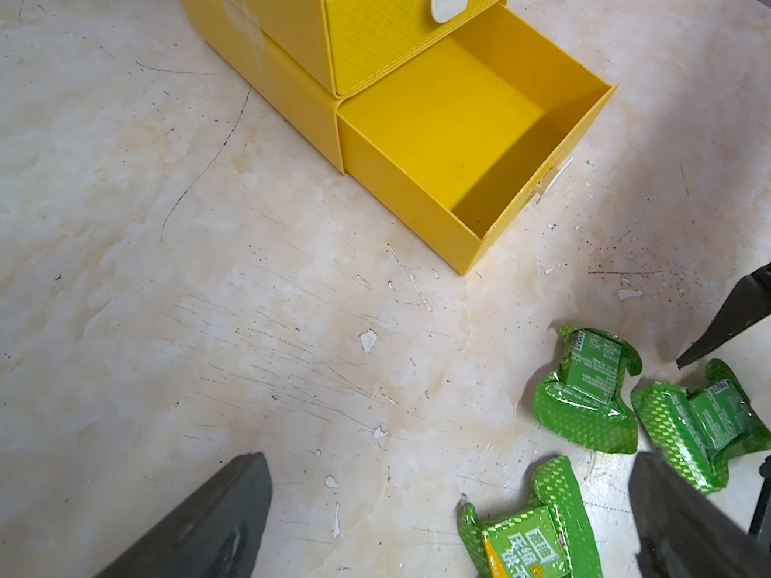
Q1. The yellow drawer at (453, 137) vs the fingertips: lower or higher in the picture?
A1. higher

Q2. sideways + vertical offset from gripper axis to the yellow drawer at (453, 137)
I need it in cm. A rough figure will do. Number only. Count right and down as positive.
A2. (+1, -2)

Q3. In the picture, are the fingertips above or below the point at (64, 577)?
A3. above

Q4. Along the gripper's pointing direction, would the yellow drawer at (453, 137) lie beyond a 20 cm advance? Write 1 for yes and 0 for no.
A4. 1

